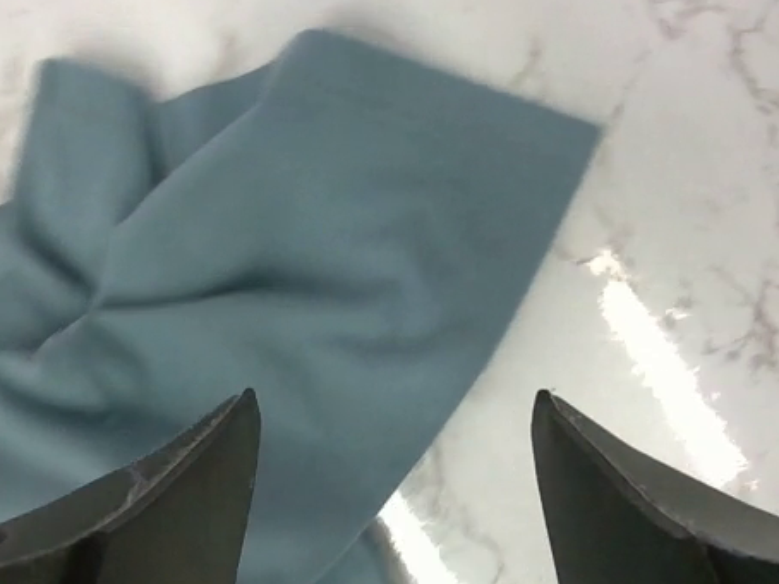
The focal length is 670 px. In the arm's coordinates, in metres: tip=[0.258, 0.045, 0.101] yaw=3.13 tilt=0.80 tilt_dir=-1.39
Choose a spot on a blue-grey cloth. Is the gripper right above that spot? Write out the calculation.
Blue-grey cloth: pixel (320, 231)
Where the gripper would land: (447, 353)
Gap right in the picture ~ -0.047 m
Gap up in the picture ~ 0.043 m
Picture right, in the arm's axes = (cos(yaw), sin(yaw)) = (cos(3.13), sin(3.13)) = (-1.000, 0.012)
Picture up, in the arm's axes = (-sin(yaw), cos(yaw)) = (-0.012, -1.000)
Move = gap right * picture right + gap up * picture up = -0.047 * (-1.000, 0.012) + 0.043 * (-0.012, -1.000) = (0.046, -0.044) m
Target = tip + move = (0.258, 0.045) + (0.046, -0.044) = (0.304, 0.001) m
Distance to move = sqrt(0.046**2 + (-0.044)**2) = 0.064 m
Lined up (within 0.02 m)? 0.064 >= 0.02, so no
